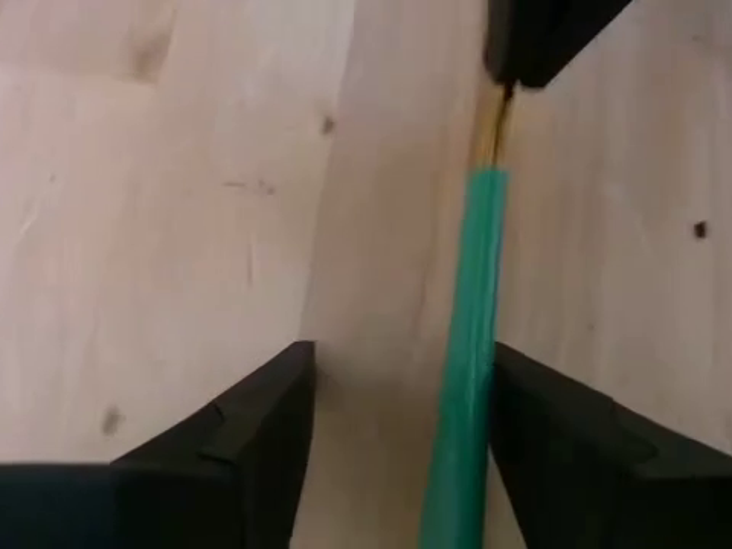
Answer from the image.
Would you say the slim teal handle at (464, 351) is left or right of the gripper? Right
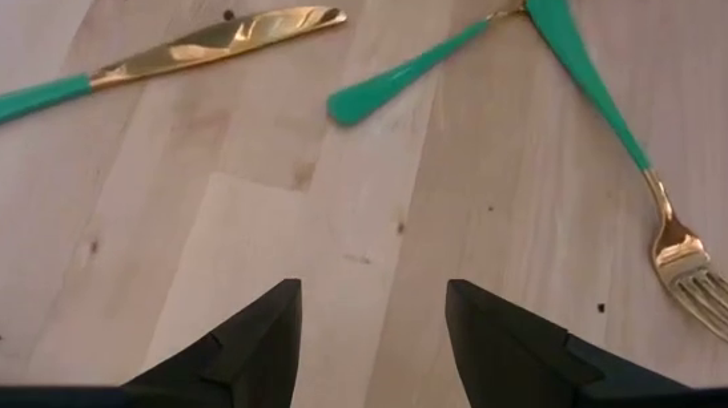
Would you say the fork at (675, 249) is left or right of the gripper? Right
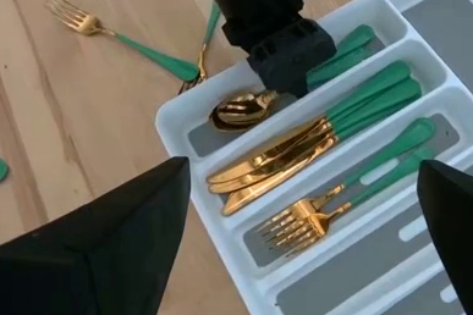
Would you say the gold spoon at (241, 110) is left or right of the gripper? Left
